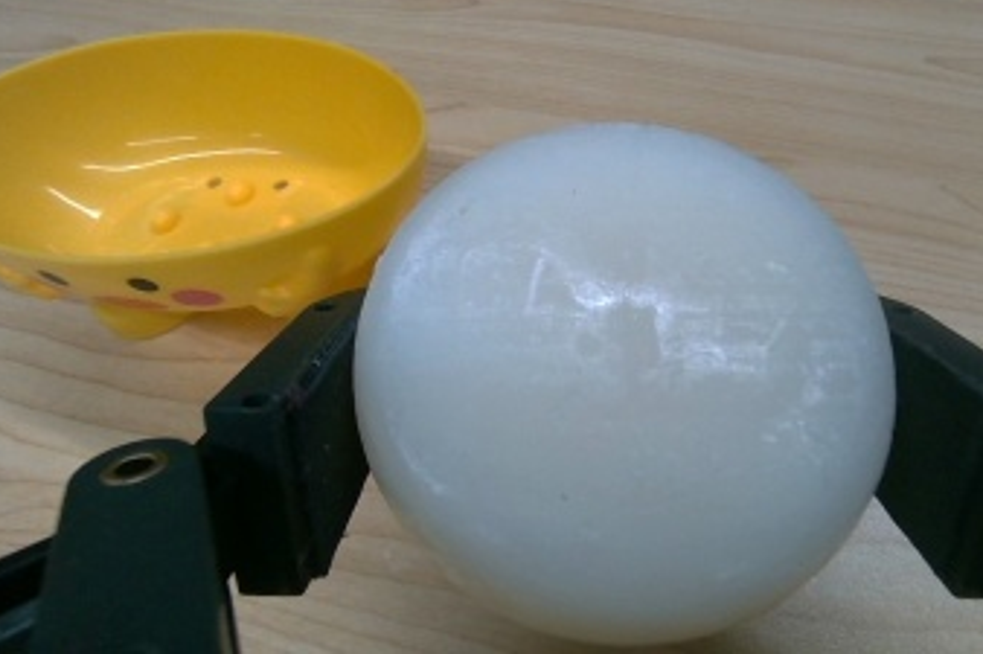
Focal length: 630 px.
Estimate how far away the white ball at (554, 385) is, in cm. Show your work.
Real size: about 5.9 cm
Edge pixels: (356, 385), (891, 385)
Size in pixels = 891 - 356 = 535 px
Depth = focal length * real size / size in pixels = 630 * 5.9 / 535 = 6.9 cm
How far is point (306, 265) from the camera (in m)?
0.136
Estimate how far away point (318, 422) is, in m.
0.071
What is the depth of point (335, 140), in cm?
17.1
